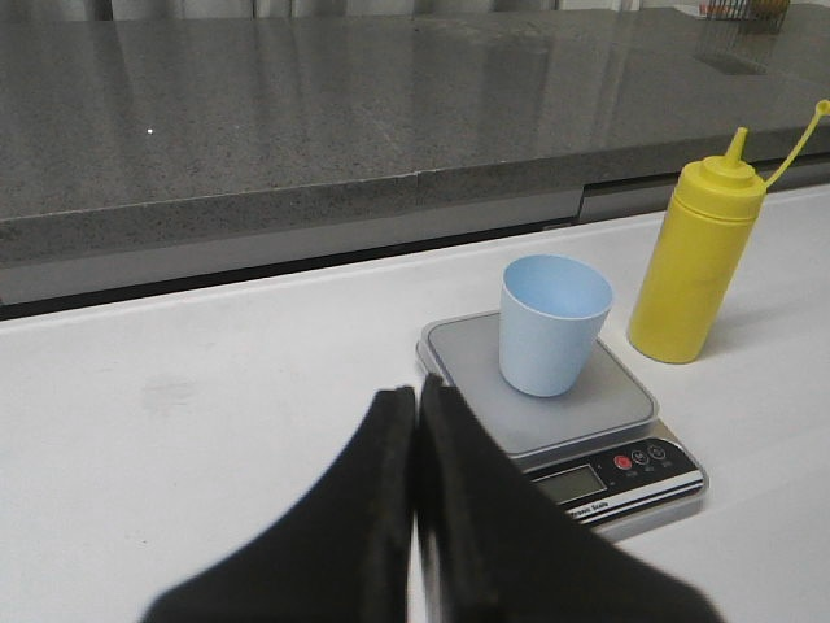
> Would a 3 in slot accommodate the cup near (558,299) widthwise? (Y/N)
Y
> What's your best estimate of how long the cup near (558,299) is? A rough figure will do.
4 in
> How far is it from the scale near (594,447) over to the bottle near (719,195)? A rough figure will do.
8 in
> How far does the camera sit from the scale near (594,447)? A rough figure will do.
17 in
